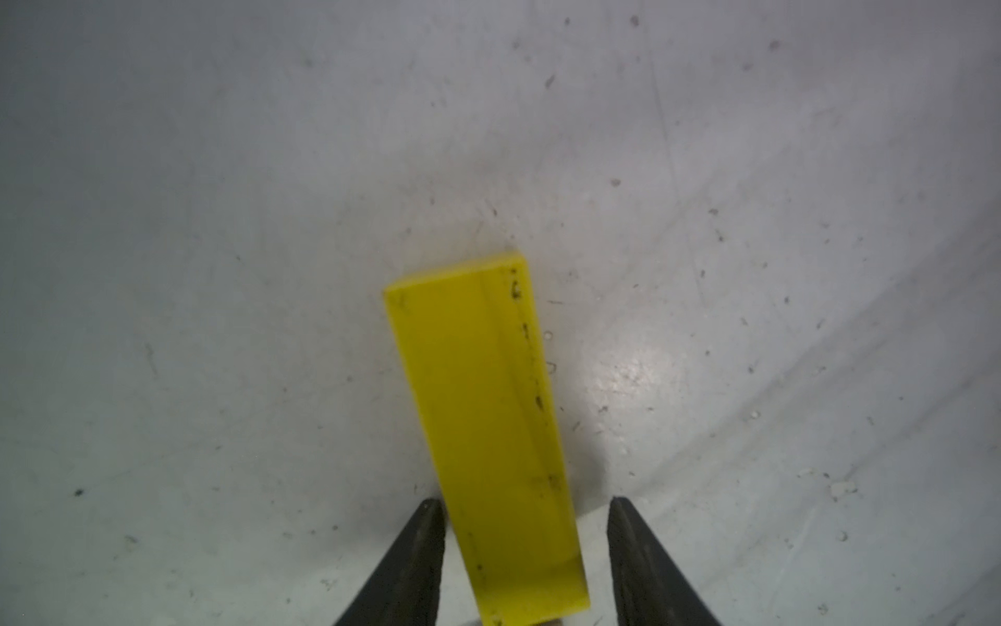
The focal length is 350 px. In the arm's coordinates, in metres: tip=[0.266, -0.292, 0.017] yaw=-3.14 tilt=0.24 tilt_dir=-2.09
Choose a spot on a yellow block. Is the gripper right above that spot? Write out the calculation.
Yellow block: at (488, 434)
Spot straight below the gripper: (518, 513)
Offset right in the picture ≈ -0.008 m
Offset up in the picture ≈ 0.030 m
Picture right, in the arm's axes = (cos(yaw), sin(yaw)) = (cos(-3.14), sin(-3.14)) = (-1.000, -0.002)
Picture up, in the arm's axes = (-sin(yaw), cos(yaw)) = (0.002, -1.000)
Move = offset right · picture right + offset up · picture up = -0.008 · (-1.000, -0.002) + 0.030 · (0.002, -1.000) = (0.008, -0.030) m
Target = tip + move = (0.266, -0.292) + (0.008, -0.030) = (0.274, -0.322) m
Length of the move = √(0.008² + (-0.030)²) = 0.031 m
Lined up (within 0.02 m)? 0.031 ≥ 0.02, so no
